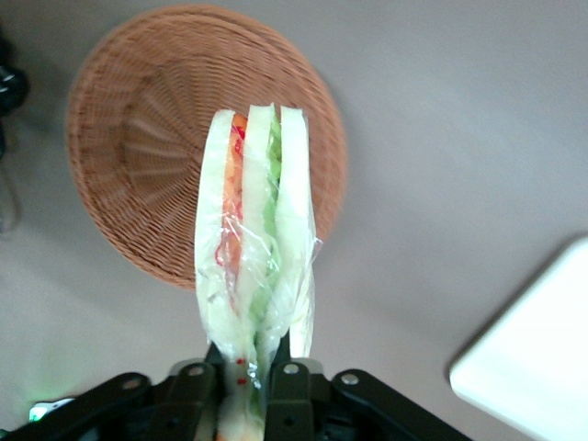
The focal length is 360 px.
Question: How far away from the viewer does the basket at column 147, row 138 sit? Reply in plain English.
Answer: 402 mm from the camera.

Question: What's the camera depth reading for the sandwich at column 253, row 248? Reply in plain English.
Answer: It's 131 mm away.

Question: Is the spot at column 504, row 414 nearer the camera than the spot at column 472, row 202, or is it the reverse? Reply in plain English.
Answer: The spot at column 472, row 202 is in front.

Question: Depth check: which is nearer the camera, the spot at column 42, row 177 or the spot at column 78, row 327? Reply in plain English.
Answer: The spot at column 42, row 177 is nearer the lens.

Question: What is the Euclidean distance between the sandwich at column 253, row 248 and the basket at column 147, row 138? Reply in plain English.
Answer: It comes to 329 mm.

